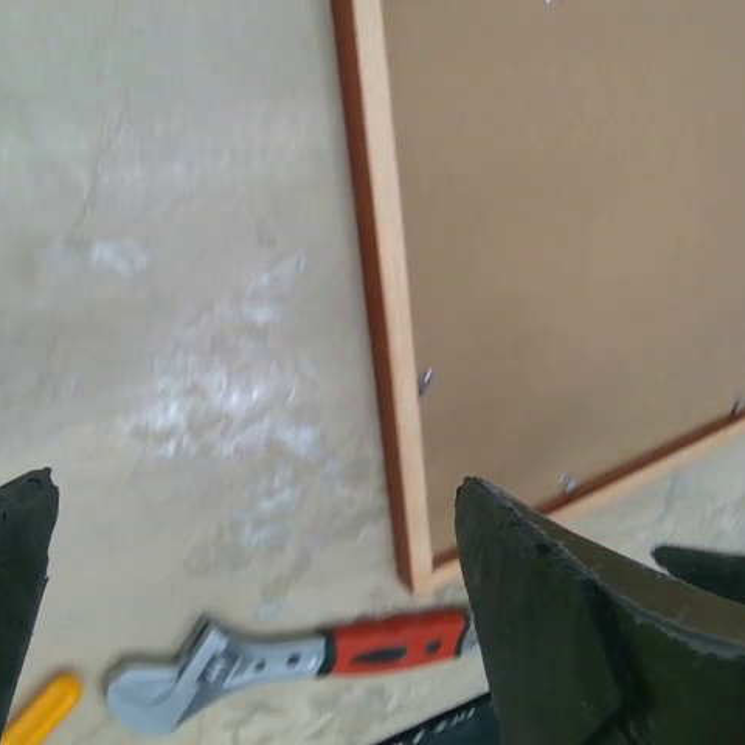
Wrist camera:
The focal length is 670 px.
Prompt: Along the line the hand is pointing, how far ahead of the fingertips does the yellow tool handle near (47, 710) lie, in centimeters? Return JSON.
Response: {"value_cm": 1.4}

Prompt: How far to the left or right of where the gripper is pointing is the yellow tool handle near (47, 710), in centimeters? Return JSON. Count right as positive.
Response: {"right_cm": -11.1}

